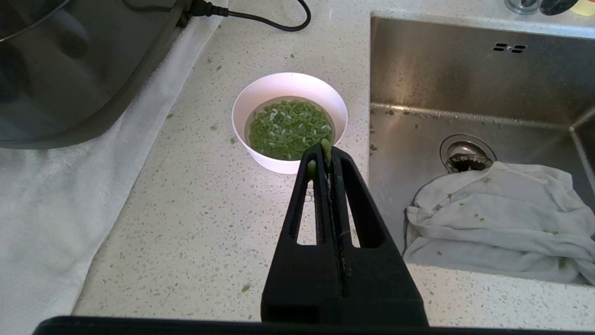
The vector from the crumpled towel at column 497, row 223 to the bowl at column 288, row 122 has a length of 40 centimeters.
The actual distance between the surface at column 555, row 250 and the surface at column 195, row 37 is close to 66 centimeters.
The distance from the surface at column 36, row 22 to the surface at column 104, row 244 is 21 centimeters.
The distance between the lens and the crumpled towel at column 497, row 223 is 49 centimeters.
